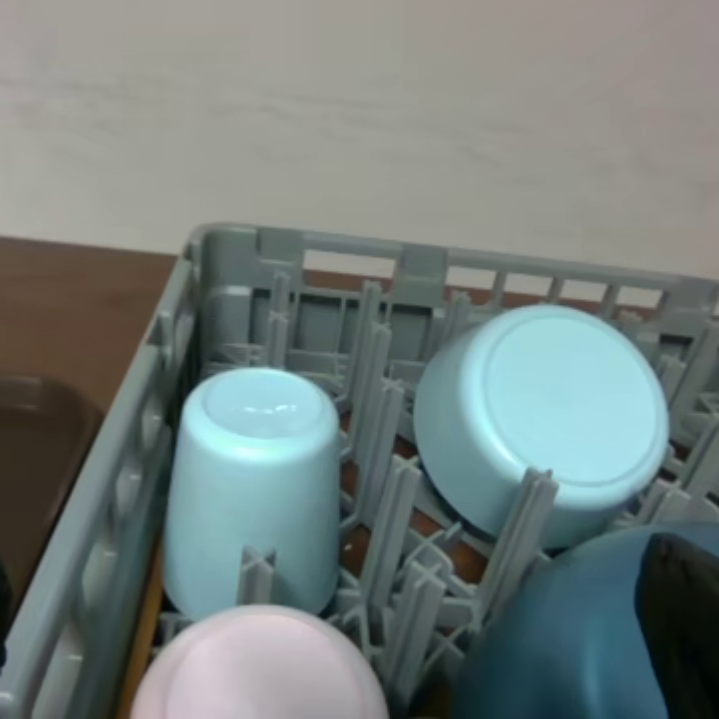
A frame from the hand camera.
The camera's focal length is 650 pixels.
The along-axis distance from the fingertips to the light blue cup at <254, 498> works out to 10.8 centimetres.
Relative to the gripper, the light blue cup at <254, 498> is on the left.
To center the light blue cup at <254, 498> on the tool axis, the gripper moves 1.9 centimetres left and 6.4 centimetres down.
